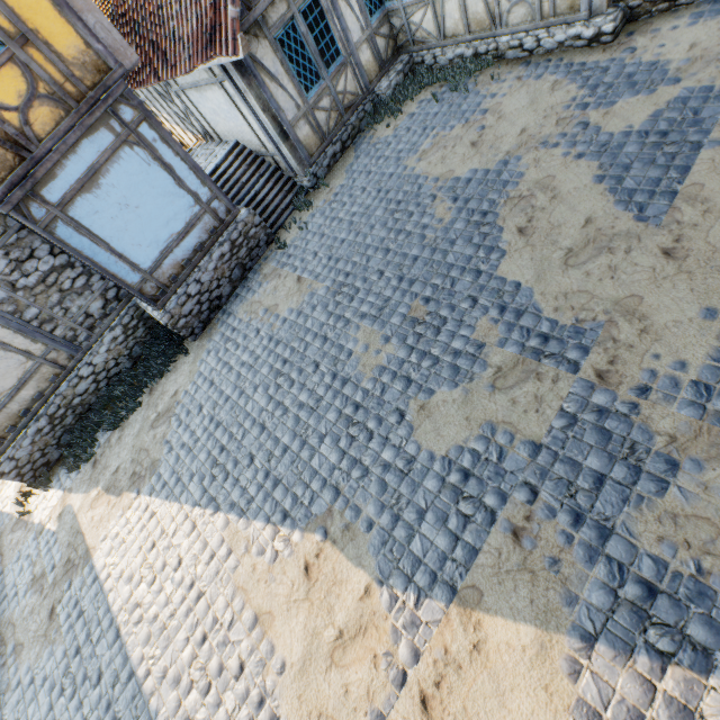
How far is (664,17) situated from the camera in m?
6.81

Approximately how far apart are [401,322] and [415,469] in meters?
2.53

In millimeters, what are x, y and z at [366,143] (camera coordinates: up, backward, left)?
(5677, -9438, -162)

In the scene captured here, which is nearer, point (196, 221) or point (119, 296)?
point (196, 221)

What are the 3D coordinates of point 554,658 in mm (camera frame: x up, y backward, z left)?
(-2946, -3551, -1914)

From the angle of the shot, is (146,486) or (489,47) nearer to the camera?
(146,486)

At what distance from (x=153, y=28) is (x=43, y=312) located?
21.8ft

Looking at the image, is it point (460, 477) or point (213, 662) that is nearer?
point (460, 477)

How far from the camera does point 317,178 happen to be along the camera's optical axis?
370 inches

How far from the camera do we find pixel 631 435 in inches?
161

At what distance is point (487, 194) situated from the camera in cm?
674

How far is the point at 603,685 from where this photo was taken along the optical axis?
10.9 ft

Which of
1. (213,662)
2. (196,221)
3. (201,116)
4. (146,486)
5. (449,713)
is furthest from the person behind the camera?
(201,116)

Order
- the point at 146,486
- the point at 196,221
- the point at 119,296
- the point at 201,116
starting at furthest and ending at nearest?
the point at 201,116
the point at 119,296
the point at 196,221
the point at 146,486

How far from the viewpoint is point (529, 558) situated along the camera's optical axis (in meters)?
3.99

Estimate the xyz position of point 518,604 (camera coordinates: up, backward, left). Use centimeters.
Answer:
(-262, -386, -169)

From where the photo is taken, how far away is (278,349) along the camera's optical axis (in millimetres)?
7328

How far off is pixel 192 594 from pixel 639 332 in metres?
7.42

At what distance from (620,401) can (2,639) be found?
1155cm

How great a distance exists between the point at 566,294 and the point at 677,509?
9.55 ft

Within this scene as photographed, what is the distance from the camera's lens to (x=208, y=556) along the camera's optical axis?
5.82 metres

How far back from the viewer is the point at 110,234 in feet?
22.9

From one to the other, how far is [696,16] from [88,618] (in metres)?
15.2
